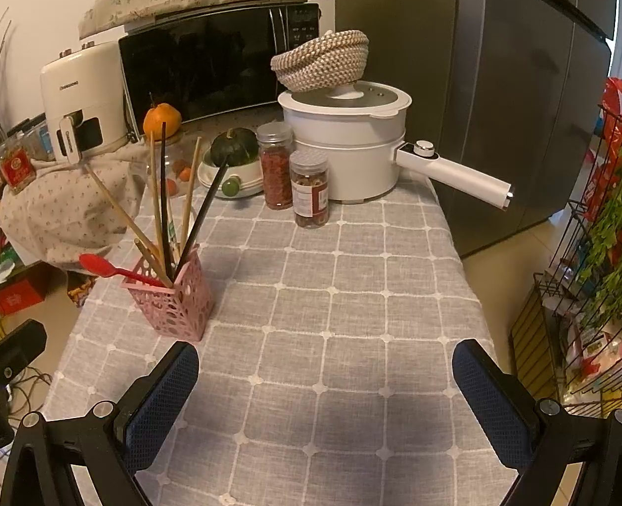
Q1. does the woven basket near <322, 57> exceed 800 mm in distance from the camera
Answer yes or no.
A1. No.

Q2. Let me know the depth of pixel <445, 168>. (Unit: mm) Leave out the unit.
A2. 434

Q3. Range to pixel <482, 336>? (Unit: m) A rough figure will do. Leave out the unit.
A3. 0.33

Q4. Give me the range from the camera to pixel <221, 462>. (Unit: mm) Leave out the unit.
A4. 244

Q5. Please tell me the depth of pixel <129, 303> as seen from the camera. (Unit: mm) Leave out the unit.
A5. 398

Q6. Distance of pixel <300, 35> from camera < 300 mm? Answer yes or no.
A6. No.

